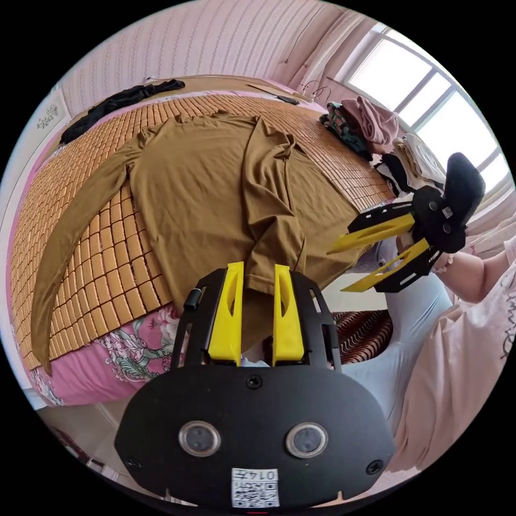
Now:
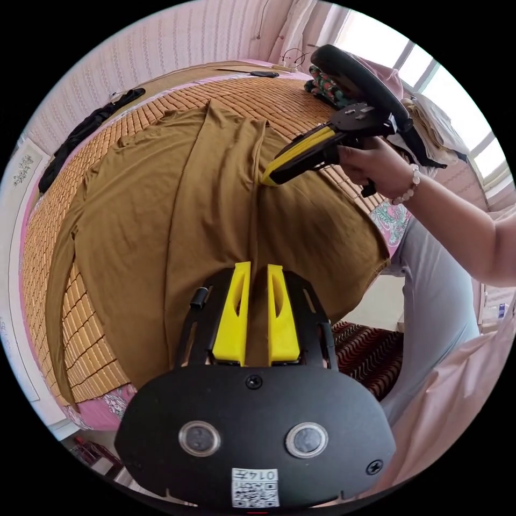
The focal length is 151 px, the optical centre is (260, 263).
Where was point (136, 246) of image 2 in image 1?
[206, 189]
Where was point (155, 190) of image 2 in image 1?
[222, 160]
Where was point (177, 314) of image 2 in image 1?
[240, 240]
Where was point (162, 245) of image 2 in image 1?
[230, 194]
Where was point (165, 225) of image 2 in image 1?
[233, 183]
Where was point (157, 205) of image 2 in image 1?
[225, 170]
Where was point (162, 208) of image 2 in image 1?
[230, 173]
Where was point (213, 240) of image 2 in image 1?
[268, 201]
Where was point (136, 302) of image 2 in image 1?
[201, 227]
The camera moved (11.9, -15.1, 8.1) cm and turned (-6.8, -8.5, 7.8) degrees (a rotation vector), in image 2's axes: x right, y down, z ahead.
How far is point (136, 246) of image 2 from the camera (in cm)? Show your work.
Same point in image 1: (206, 189)
Lens distortion: too large to triangulate
Depth by eye ≈ 21.1 cm
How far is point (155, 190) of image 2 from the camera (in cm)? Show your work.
Same point in image 1: (222, 160)
Lens distortion: too large to triangulate
Depth by eye ≈ 23.7 cm
